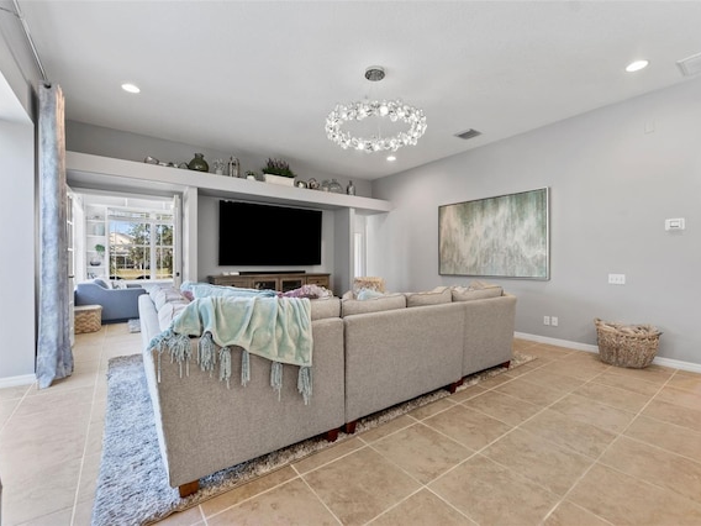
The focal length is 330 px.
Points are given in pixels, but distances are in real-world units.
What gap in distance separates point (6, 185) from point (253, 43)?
245 cm

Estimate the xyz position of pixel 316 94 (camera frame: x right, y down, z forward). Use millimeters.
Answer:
(-339, -1732, 3424)

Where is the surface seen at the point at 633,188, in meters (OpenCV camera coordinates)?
(3.03, -0.80, 3.38)

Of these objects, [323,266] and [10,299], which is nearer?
[10,299]

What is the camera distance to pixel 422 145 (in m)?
4.86

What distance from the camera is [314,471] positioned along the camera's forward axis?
5.62 feet

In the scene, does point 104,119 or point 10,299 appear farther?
point 104,119

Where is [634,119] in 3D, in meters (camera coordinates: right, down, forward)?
(3.02, -1.52, 3.35)

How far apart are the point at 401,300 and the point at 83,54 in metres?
3.32

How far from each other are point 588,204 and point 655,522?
3.36 metres

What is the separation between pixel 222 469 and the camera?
1.67 metres

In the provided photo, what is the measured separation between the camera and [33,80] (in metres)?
2.99

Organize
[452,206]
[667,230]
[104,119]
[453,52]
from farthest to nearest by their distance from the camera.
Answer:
[452,206] → [104,119] → [667,230] → [453,52]

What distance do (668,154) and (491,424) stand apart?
3274 millimetres

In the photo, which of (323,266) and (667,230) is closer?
(667,230)

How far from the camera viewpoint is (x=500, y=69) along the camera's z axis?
2901 mm

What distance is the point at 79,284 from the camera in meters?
5.58

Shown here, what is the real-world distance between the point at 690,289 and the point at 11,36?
595 cm

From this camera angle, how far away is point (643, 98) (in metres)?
3.28

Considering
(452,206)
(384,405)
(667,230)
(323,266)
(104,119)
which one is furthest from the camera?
(323,266)

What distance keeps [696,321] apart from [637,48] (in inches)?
99.9

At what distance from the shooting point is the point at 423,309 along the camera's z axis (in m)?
2.43

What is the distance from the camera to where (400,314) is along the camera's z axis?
2289 mm
